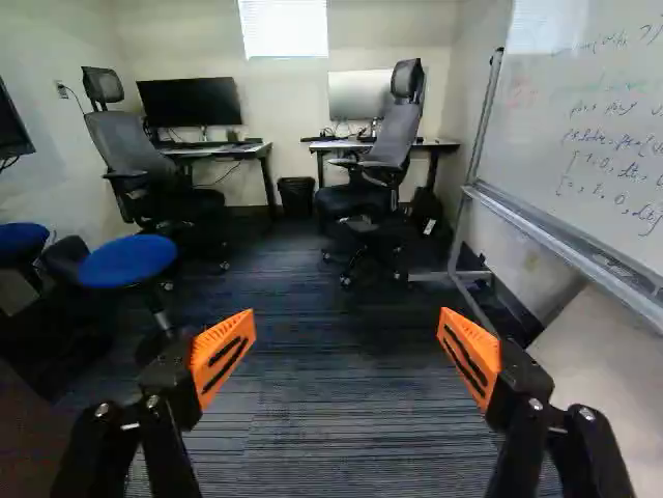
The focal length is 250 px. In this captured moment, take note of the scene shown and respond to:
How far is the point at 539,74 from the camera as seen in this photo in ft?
2.70

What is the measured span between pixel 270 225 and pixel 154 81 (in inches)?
58.48

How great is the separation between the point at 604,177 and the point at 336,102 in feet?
6.83

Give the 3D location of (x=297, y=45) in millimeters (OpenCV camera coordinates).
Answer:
(-363, -1825, 2079)

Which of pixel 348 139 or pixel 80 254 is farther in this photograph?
pixel 348 139

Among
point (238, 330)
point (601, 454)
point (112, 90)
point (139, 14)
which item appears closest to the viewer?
point (601, 454)

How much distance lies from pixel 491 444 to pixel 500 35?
85.96 inches

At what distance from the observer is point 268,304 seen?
152.8 cm

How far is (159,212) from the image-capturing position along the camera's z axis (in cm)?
155.9

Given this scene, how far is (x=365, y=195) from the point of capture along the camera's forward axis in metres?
1.58

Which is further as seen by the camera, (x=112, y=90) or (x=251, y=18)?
(x=251, y=18)

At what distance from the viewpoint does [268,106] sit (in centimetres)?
232.4

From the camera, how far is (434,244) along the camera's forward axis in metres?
2.15

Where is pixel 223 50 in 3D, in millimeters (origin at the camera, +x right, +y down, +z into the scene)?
(-1009, -1801, 2093)

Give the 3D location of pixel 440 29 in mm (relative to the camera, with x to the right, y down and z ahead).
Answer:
(852, -1950, 2052)

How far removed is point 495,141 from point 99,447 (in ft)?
4.56

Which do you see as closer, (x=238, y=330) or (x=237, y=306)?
(x=238, y=330)

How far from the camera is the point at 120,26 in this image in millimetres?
1983

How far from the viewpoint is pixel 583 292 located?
86.8 cm

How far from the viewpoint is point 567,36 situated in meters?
0.70

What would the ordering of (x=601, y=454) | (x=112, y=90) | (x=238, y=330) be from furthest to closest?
(x=112, y=90) → (x=238, y=330) → (x=601, y=454)

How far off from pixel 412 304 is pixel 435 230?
108.2 centimetres

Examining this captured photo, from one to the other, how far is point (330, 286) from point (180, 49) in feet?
7.97
